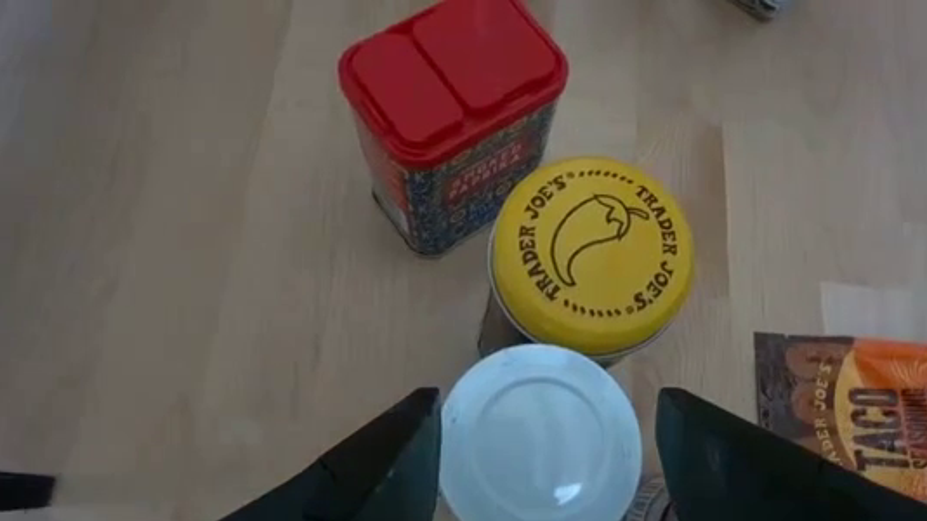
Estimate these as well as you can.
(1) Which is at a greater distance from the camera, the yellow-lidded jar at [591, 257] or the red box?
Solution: The red box
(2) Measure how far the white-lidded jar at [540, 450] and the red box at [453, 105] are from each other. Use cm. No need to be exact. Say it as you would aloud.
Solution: Eleven centimetres
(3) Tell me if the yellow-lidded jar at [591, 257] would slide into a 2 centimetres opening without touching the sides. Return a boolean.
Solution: False
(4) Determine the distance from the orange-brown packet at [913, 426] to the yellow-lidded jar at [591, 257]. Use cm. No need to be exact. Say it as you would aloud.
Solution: Eighteen centimetres
